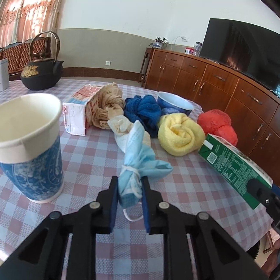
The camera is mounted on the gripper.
- Which would the camera see as farther away: point (108, 240) or the black teapot at (42, 71)?
- the black teapot at (42, 71)
- Determine the distance from the crumpled blue face mask at (141, 157) to point (108, 86). Roughly is fine. Spell it out.
- twenty-one centimetres
- How far does point (126, 110) sit from the white wad at (120, 127)? Roughly is fine. Spell it out.
- eight centimetres
- What's the depth to the paper cup at (25, 146)? Roughly is fine. Spell it out.
- five centimetres
- Give me the range from the camera to the crumpled blue face mask at (141, 157). Roughly is fine. Spell it out.
- twelve centimetres
- depth of point (217, 78)
Roughly is fine. Spell it out.
- ninety-two centimetres
